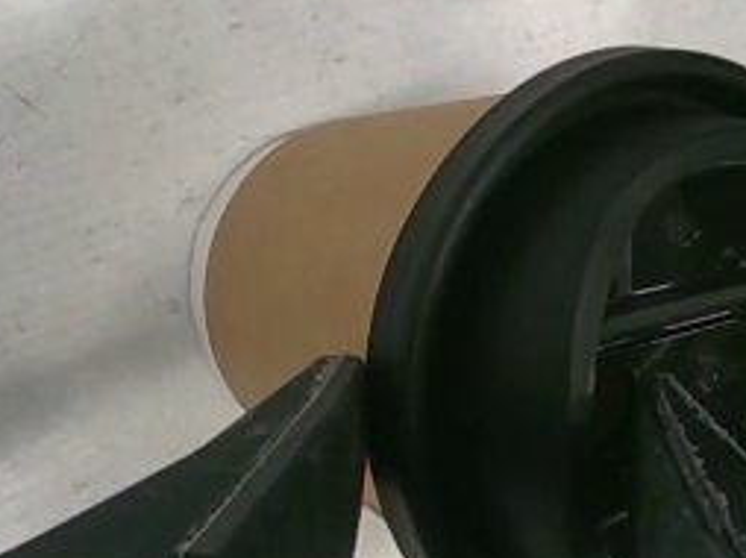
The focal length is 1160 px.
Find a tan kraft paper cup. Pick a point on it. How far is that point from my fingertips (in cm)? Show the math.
Where the fingertips would meet: pixel (492, 393), depth ~ 14.9 cm
Tan kraft paper cup: pixel (292, 259), depth ~ 18.3 cm
Ahead = object depth - fingertip depth = 18.3 - 14.9 = 3.4 cm
Right of the fingertips ~ -3.3 cm
Down from the fingertips ~ -1.7 cm
Straight-line distance = sqrt(ahead**2 + right**2 + down**2) = sqrt(3.4**2 + (-3.3)**2 + (-1.7)**2) = 5.0 cm
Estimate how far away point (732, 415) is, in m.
0.16
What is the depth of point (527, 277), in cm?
14.0
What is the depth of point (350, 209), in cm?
17.2
